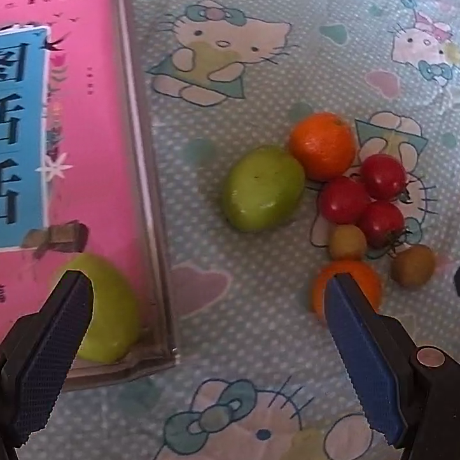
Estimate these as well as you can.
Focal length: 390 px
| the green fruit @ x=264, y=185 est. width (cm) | 5.0 |
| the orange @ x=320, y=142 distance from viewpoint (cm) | 22.7 |
